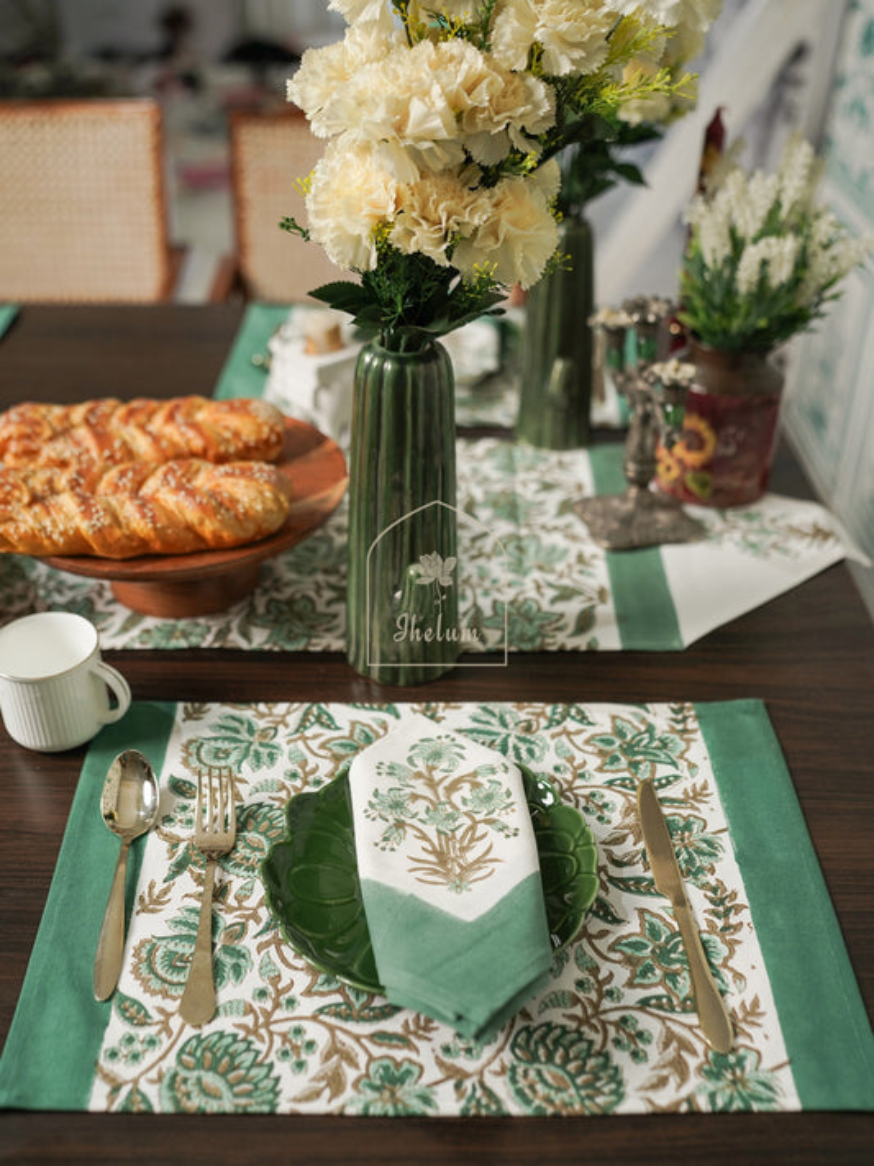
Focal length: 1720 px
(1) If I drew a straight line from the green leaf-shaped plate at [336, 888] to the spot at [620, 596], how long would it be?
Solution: 16.4 inches
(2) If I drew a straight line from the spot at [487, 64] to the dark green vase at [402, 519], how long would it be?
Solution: 12.9 inches
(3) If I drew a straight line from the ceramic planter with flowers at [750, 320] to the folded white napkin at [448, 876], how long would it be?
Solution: 22.8 inches
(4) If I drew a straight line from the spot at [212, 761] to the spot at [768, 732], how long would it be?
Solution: 15.8 inches
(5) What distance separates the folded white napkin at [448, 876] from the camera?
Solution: 42.1 inches
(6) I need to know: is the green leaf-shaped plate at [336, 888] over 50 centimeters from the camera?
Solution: yes
